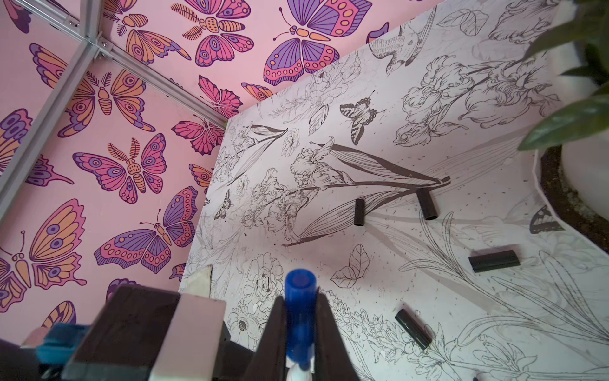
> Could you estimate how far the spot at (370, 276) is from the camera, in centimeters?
27.2cm
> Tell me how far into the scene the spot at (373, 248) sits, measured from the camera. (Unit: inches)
11.0in
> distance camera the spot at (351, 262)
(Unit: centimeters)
29.4cm
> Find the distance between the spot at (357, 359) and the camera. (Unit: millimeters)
252mm
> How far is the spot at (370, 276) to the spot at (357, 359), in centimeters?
8.9cm
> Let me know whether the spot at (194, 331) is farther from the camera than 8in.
no
